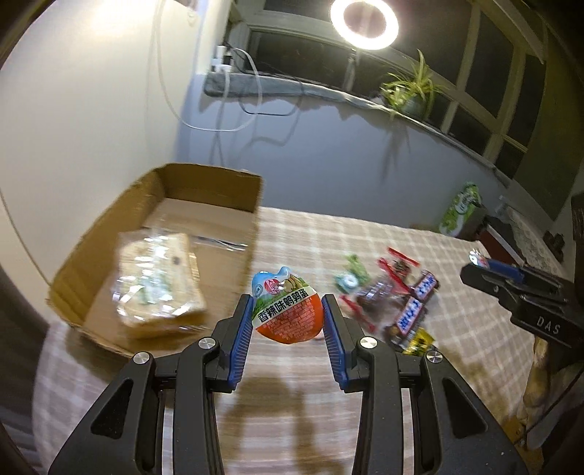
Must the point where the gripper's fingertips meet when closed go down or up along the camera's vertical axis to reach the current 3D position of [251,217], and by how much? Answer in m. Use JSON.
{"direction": "up", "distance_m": 0.071}

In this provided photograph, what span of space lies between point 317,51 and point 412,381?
103.0 centimetres

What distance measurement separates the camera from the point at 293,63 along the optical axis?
71.3 centimetres

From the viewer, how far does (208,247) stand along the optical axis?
0.261m

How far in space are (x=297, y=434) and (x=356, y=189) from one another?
2.599 ft

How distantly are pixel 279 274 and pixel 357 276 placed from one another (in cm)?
18.1

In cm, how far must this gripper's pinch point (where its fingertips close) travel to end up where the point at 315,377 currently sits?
10.1

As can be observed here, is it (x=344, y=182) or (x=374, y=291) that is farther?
(x=344, y=182)

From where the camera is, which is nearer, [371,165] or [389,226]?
[389,226]

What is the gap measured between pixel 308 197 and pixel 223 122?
400 mm

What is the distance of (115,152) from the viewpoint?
265 mm

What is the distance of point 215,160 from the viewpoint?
691mm

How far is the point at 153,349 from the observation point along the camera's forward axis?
15.7 centimetres

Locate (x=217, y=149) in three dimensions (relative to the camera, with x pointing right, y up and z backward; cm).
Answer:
(-23.0, 30.4, -66.8)

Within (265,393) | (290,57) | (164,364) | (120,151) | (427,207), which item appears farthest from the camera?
(427,207)

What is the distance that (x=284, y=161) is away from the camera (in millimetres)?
716

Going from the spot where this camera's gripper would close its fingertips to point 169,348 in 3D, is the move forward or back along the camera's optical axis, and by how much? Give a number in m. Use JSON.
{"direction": "forward", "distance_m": 0.032}

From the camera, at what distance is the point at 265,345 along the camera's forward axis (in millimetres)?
193

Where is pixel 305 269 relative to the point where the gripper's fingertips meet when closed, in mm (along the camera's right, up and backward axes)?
(22, 1, -144)

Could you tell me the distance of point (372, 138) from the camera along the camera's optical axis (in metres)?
0.666

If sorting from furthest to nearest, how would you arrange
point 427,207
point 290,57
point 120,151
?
point 427,207 → point 290,57 → point 120,151

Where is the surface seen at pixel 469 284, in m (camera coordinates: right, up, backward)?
(0.148, -0.035, -0.136)

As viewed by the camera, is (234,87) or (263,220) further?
(234,87)

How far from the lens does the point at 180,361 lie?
0.064 meters

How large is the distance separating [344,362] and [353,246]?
0.886 feet

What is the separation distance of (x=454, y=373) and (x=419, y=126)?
84.3cm

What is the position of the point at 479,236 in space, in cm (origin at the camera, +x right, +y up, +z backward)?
(86.6, 2.3, -73.9)
